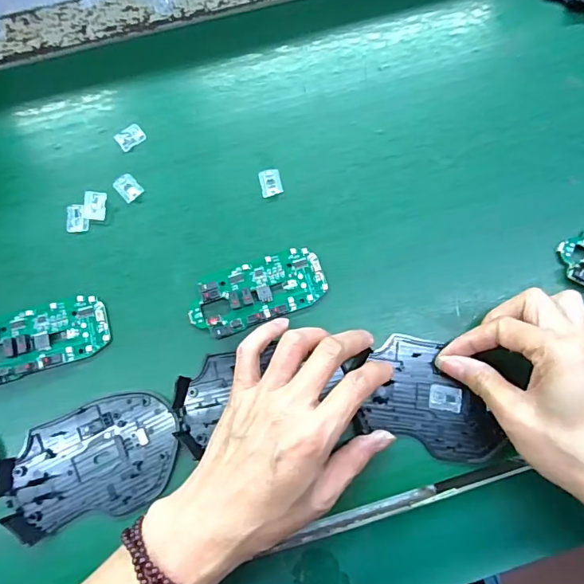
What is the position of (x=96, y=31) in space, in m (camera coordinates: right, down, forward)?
(-0.161, -0.214, 0.374)

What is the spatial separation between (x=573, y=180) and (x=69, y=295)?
0.39 metres

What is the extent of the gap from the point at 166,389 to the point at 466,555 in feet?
0.73

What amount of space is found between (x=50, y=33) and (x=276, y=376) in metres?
0.34

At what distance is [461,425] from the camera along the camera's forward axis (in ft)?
1.00

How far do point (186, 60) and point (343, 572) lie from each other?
0.39 metres

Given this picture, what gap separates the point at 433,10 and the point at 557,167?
165 mm

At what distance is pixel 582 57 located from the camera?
1.208ft

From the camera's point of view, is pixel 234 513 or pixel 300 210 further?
pixel 300 210

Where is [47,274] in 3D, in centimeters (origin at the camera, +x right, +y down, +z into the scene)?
(-18.0, -1.3, 33.4)

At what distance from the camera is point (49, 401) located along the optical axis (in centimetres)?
31.1

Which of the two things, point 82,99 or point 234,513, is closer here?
point 234,513

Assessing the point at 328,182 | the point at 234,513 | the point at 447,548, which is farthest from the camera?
the point at 328,182

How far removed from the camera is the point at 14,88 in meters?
0.36

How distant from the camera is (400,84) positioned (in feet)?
1.20

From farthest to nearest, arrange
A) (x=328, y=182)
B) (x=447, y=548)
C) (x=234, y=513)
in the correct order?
(x=328, y=182)
(x=447, y=548)
(x=234, y=513)

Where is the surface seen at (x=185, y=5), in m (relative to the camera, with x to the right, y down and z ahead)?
(-0.089, -0.238, 0.379)

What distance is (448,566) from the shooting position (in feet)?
0.94

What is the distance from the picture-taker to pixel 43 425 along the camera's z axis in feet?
1.00

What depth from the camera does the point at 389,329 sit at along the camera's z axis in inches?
12.73

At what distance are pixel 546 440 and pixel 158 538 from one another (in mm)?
213

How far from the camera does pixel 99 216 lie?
34.1 centimetres
